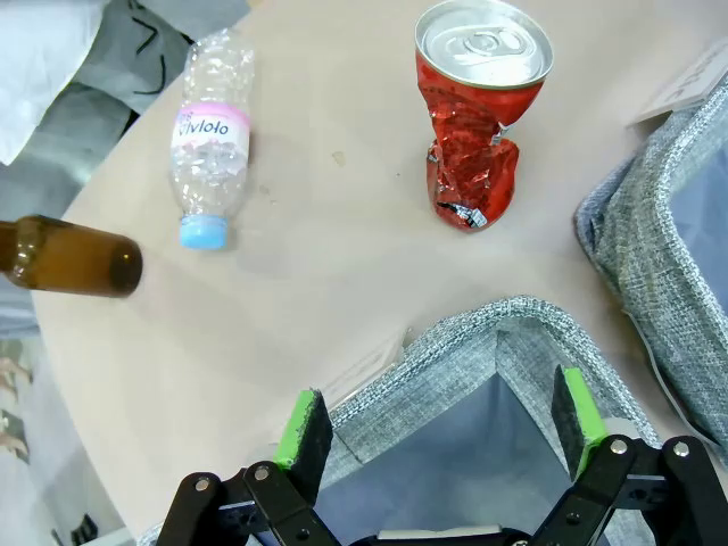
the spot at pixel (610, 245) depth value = 0.186 m
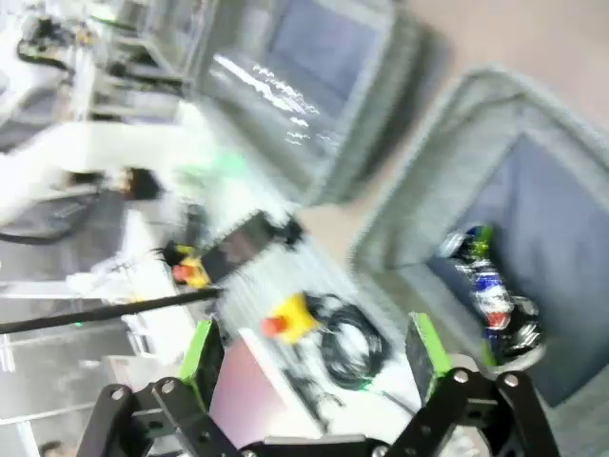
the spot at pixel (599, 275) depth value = 0.207 m
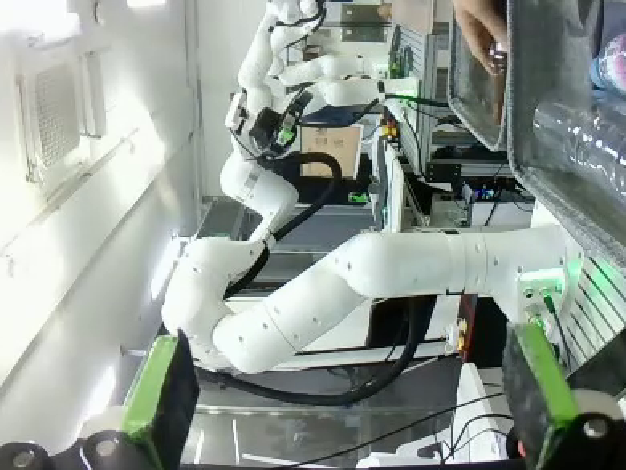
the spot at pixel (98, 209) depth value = 3.499 m
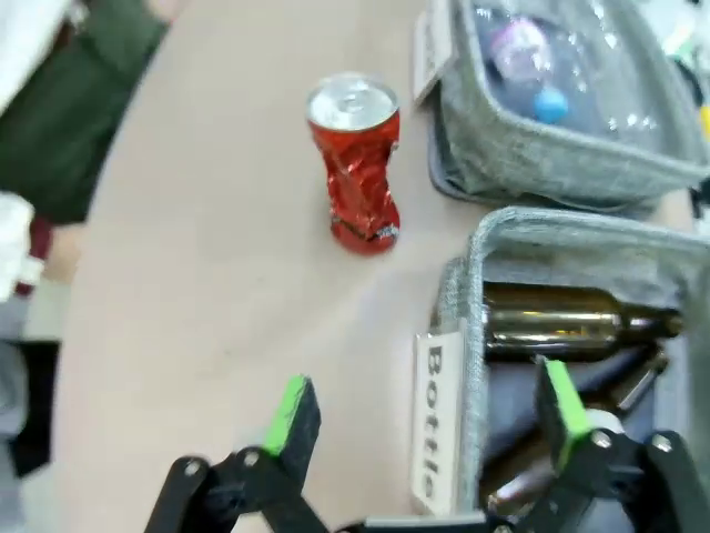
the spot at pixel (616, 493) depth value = 0.079 m
